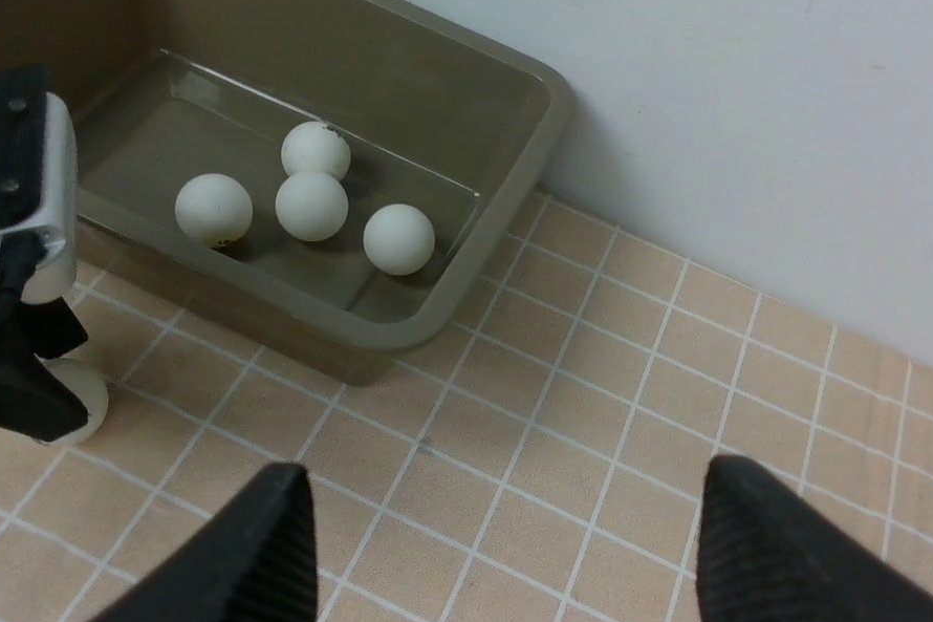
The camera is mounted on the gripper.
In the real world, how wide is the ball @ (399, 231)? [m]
I'd say 0.040 metres.
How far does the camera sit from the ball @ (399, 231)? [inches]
20.7 inches, roughly.
